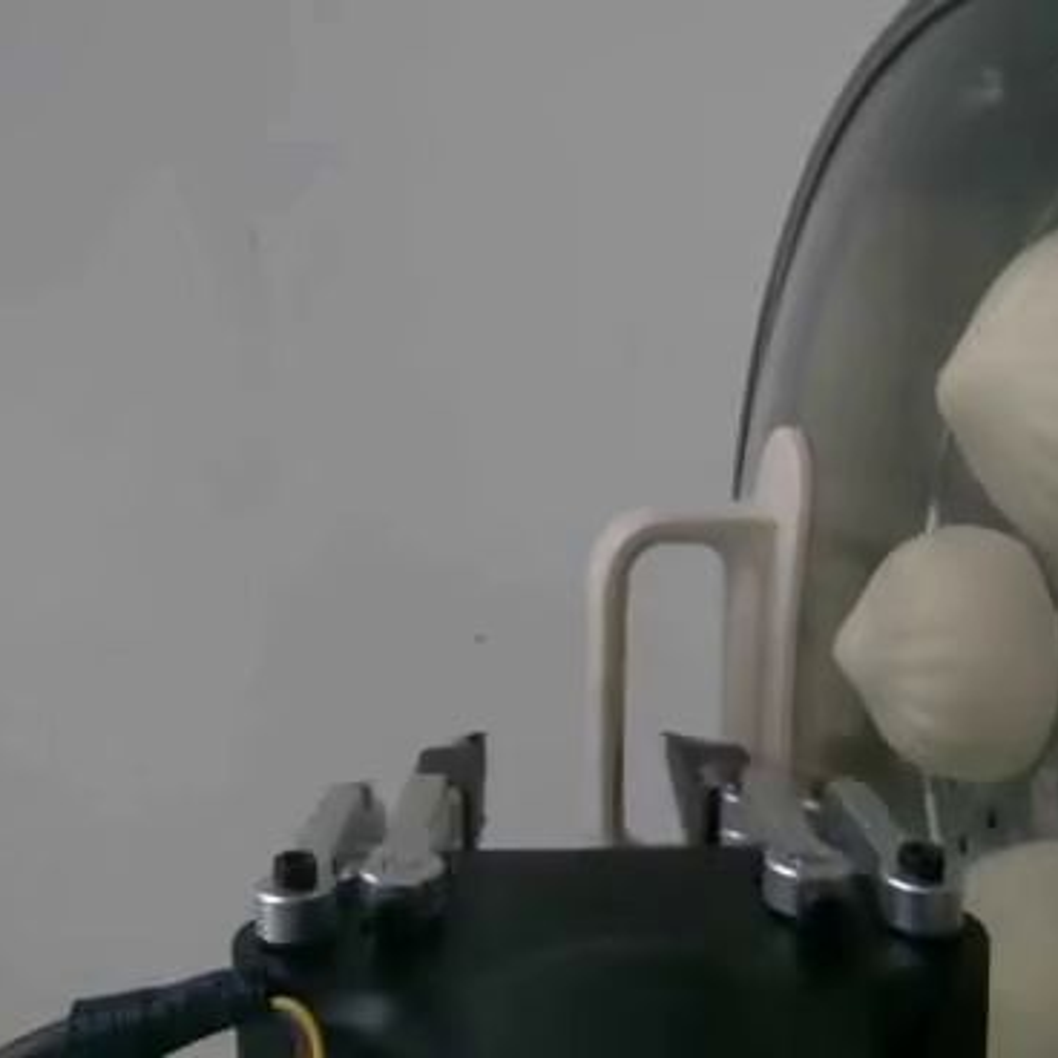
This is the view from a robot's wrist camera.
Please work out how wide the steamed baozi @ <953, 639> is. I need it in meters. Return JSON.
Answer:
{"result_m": 0.060}
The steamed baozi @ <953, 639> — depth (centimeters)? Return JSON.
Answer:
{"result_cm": 26.3}
